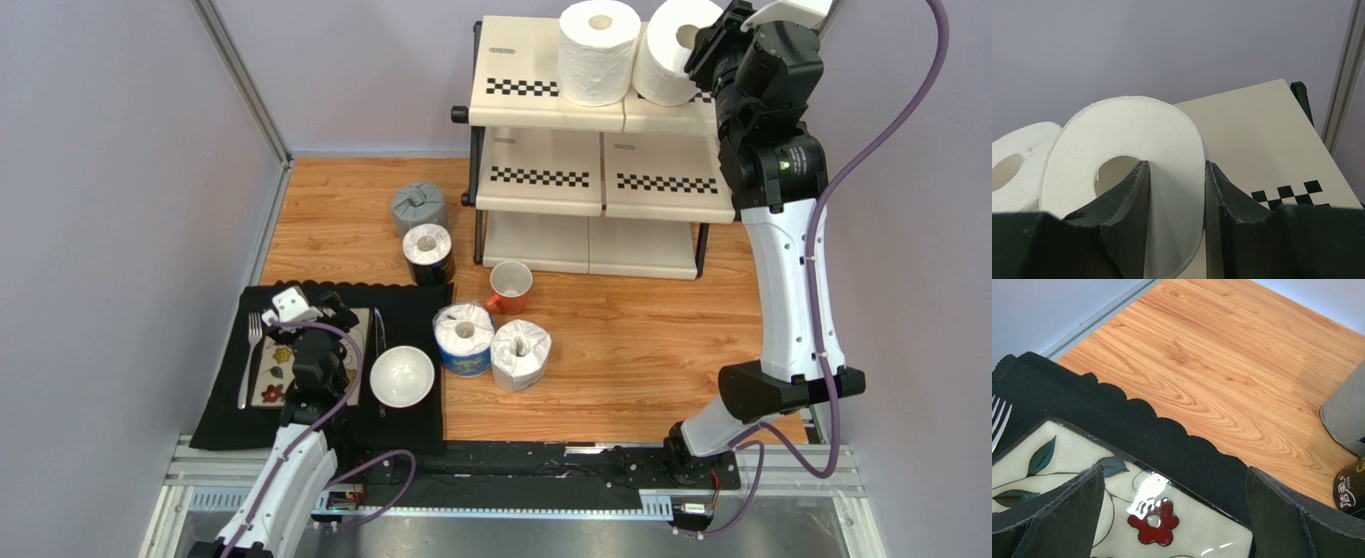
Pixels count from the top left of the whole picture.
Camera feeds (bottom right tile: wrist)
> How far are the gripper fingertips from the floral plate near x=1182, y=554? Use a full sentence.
The Euclidean distance from the gripper fingertips to the floral plate near x=1182, y=554 is 9.8 centimetres.
